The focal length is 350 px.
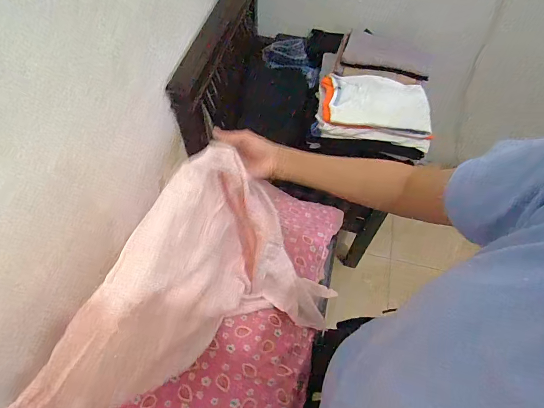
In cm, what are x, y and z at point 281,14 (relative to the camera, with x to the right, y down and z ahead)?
(3.8, -74.6, 138.5)

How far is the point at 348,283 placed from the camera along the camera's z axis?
4.827 ft

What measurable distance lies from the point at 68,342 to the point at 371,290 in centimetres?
123.1

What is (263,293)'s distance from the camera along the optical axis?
74.8 centimetres

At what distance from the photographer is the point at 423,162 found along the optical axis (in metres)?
1.021

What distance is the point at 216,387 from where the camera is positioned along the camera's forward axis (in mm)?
670

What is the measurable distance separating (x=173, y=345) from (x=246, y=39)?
3.735ft

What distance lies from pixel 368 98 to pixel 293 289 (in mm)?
575

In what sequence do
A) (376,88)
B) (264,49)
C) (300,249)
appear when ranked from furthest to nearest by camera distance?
(264,49) > (376,88) > (300,249)

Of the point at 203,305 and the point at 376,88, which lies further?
the point at 376,88

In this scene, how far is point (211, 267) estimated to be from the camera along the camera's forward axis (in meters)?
0.635

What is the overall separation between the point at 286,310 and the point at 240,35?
3.411 ft

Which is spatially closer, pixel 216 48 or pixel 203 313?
pixel 203 313

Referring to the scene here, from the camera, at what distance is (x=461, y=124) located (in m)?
0.915

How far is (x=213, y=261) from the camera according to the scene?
0.638 meters

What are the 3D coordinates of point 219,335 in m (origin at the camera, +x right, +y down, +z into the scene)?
(-0.108, 0.271, 0.723)

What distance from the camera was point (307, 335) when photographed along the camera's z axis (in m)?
0.777

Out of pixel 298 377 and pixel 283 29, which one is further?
pixel 283 29

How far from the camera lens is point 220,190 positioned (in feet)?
1.962

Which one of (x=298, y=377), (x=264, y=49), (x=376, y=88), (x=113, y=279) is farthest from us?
(x=264, y=49)

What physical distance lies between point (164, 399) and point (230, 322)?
182 millimetres

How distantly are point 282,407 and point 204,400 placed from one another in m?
0.153

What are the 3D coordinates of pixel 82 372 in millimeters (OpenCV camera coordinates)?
(-229, 203, 424)
